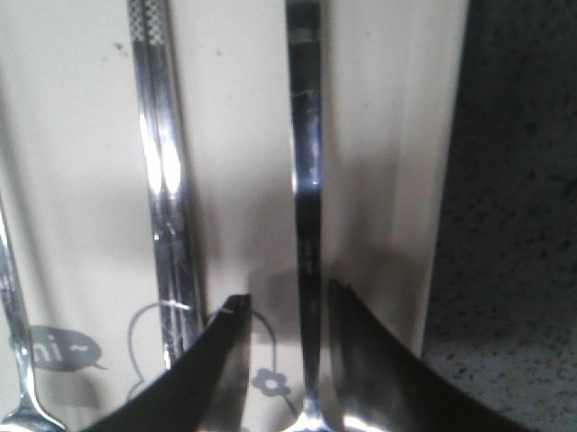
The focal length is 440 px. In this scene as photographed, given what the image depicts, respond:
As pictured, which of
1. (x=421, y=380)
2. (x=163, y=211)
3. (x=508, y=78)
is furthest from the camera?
(x=163, y=211)

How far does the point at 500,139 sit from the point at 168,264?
0.094 meters

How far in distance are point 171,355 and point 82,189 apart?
5.8 cm

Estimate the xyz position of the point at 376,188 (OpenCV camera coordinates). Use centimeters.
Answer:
(2.3, -0.4, 11.4)

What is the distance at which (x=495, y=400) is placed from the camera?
13.5cm

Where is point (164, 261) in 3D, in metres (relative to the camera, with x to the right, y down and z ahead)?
(-0.035, 0.016, 0.129)

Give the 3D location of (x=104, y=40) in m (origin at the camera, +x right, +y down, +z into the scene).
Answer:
(-0.044, -0.040, 0.110)

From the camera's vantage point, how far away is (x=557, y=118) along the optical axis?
0.342ft

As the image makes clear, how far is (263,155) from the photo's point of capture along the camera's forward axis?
11.4 centimetres

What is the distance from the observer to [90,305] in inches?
5.47

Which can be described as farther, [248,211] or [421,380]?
[248,211]

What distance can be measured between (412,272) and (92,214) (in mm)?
91

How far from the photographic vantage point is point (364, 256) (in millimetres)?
121

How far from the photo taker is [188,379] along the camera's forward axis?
2.98 inches

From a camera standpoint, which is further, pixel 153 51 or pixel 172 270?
pixel 172 270

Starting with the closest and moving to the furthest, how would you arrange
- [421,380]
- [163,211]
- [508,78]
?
[421,380], [508,78], [163,211]

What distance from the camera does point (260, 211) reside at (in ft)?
0.395

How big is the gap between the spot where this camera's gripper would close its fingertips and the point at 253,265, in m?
0.022

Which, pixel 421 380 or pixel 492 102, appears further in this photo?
pixel 492 102

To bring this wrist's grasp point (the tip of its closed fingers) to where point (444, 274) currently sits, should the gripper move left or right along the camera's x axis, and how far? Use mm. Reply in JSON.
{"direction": "right", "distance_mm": 40}

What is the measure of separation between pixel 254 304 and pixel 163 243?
0.105 feet

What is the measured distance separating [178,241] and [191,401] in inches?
2.45

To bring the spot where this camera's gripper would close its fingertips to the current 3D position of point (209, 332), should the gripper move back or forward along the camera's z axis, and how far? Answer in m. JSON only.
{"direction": "back", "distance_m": 0.025}

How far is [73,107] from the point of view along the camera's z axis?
4.60 inches

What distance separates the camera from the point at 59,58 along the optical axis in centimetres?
11.3

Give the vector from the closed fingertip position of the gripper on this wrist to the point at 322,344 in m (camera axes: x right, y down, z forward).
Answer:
(0.008, 0.009, 0.016)

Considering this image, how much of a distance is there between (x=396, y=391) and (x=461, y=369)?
0.072 meters
